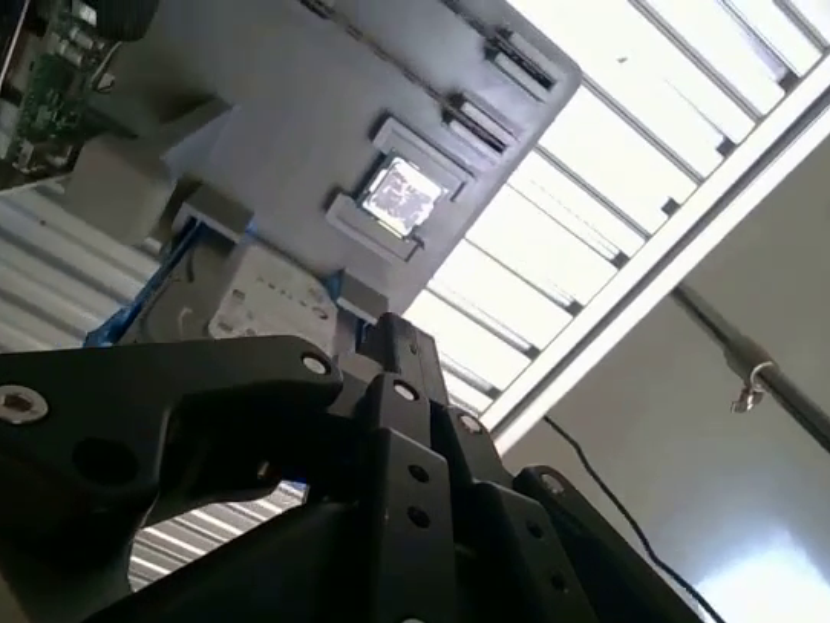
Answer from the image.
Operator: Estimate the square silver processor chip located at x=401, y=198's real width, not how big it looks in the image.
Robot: Approx. 1.4 inches.
